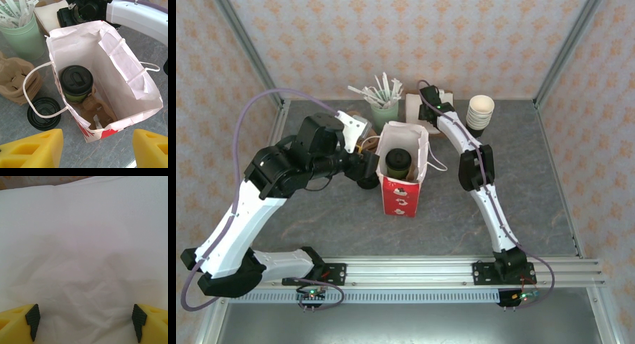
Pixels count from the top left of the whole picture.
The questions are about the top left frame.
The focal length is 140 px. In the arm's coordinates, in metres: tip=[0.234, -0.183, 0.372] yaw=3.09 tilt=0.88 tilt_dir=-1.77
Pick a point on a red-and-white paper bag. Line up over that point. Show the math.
Red-and-white paper bag: pixel (80, 38)
Spot straight below the gripper: (78, 143)
Offset right in the picture ~ -0.015 m
Offset up in the picture ~ 0.207 m
Picture right, in the arm's axes = (cos(yaw), sin(yaw)) = (cos(3.09), sin(3.09)) = (-0.999, 0.052)
Picture up, in the arm's axes = (-sin(yaw), cos(yaw)) = (-0.052, -0.999)
Move = offset right * picture right + offset up * picture up = -0.015 * (-0.999, 0.052) + 0.207 * (-0.052, -0.999) = (0.004, -0.208) m
New position = tip + move = (0.234, -0.183) + (0.004, -0.208) = (0.238, -0.391) m
Length of the move = sqrt(0.004**2 + (-0.208)**2) = 0.208 m
Already lined up (within 0.02 m)? 0.208 >= 0.02, so no
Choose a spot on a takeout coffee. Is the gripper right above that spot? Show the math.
Takeout coffee: pixel (76, 84)
Spot straight below the gripper: (78, 143)
Offset right in the picture ~ -0.016 m
Offset up in the picture ~ 0.134 m
Picture right, in the arm's axes = (cos(yaw), sin(yaw)) = (cos(3.09), sin(3.09)) = (-0.999, 0.052)
Picture up, in the arm's axes = (-sin(yaw), cos(yaw)) = (-0.052, -0.999)
Move = offset right * picture right + offset up * picture up = -0.016 * (-0.999, 0.052) + 0.134 * (-0.052, -0.999) = (0.009, -0.135) m
New position = tip + move = (0.234, -0.183) + (0.009, -0.135) = (0.243, -0.318) m
Length of the move = sqrt(0.009**2 + (-0.135)**2) = 0.135 m
Lined up (within 0.02 m)? 0.135 >= 0.02, so no
